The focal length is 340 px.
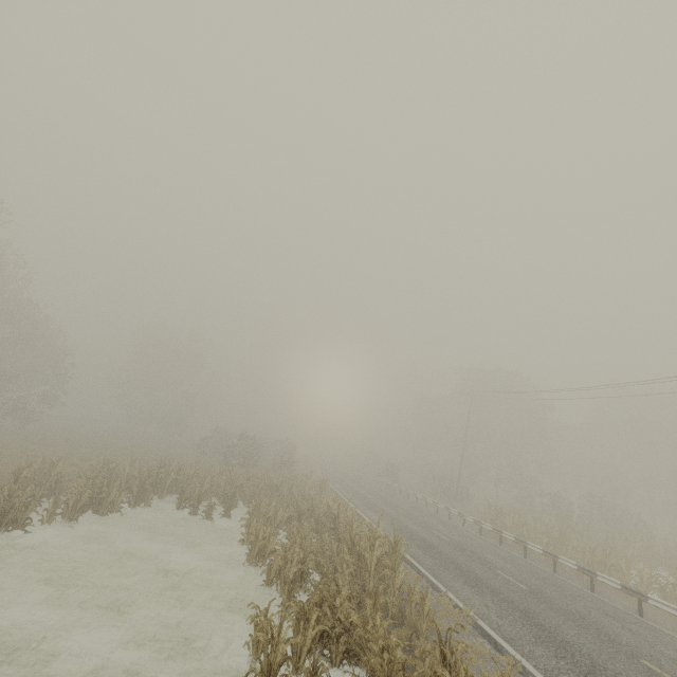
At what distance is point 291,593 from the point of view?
947cm

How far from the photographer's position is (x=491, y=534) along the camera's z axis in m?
23.2

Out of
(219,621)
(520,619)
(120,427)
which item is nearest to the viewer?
(219,621)

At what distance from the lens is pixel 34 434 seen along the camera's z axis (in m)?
31.9

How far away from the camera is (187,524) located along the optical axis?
1688 cm

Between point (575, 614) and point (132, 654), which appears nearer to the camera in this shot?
point (132, 654)

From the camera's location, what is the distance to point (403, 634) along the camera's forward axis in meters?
8.39

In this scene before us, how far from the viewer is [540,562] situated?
1814 cm

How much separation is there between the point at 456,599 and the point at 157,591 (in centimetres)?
954

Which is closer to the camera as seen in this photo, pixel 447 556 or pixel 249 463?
pixel 447 556

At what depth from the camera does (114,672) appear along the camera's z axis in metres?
7.06

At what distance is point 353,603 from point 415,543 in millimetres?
7845

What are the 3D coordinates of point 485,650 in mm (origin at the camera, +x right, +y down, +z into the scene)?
(3682, 7830, 8508)

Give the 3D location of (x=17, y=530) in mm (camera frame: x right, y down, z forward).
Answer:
(-11218, 6709, 11828)

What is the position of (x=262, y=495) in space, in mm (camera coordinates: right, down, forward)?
(-4671, 9702, 20906)

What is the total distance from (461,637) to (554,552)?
1254cm

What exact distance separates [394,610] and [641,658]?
6590 millimetres

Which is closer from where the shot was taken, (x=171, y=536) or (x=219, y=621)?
(x=219, y=621)

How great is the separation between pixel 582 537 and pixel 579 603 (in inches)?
532

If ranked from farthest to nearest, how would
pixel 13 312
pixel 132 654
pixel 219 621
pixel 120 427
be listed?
1. pixel 120 427
2. pixel 13 312
3. pixel 219 621
4. pixel 132 654

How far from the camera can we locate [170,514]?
1758cm
